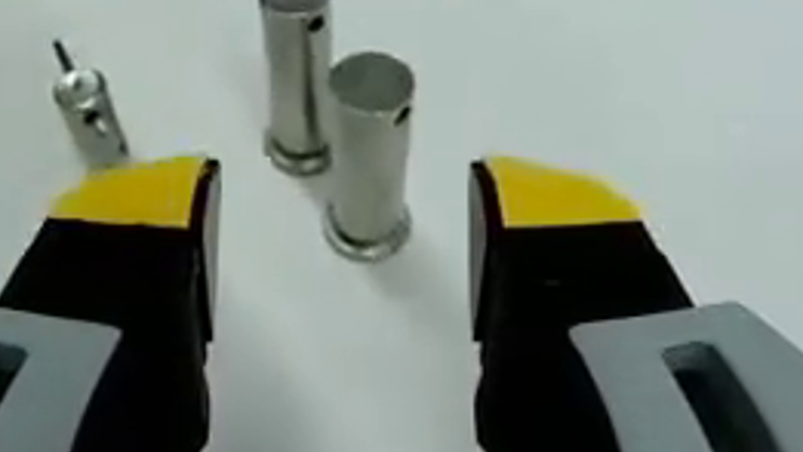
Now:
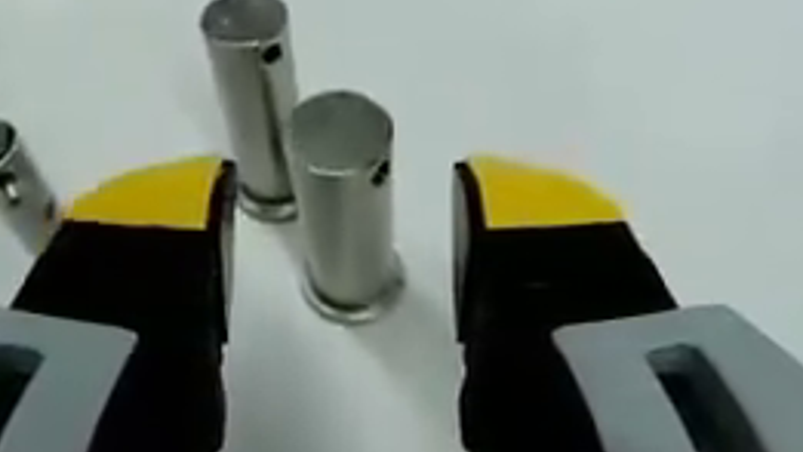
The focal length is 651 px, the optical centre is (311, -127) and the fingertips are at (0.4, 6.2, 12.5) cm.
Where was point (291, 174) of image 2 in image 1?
[324, 127]
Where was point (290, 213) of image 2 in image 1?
[319, 165]
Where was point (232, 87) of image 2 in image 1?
[279, 50]
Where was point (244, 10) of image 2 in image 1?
out of view
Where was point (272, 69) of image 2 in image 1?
[314, 37]
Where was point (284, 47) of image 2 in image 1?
[326, 20]
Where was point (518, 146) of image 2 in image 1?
[535, 147]
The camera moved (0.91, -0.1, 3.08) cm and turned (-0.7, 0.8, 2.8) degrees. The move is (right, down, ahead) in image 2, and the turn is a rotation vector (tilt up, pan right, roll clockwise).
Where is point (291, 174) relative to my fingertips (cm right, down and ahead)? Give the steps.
Match in image 1: (324, 127)
Lens distortion: too large to triangulate
Estimated depth ≈ 10.8 cm
Right of the camera ≈ -0.4 cm
Down from the camera ≈ 5.4 cm
From the fingertips = (right, down, depth) - fingertips = (-0.4, 5.4, 10.8) - (0.4, 6.2, 12.5) = (-0.8, -0.8, -1.7) cm
Would the fingertips close on that exact spot? yes
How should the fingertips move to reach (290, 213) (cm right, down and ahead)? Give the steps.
Match in image 1: (319, 165)
Lens distortion: too large to triangulate
Estimated depth ≈ 15.4 cm
Right of the camera ≈ -0.5 cm
Down from the camera ≈ 8.9 cm
From the fingertips = (right, down, depth) - fingertips = (-0.5, 8.9, 15.4) - (0.4, 6.2, 12.5) = (-0.9, 2.7, 2.9) cm
Would the fingertips close on that exact spot? no
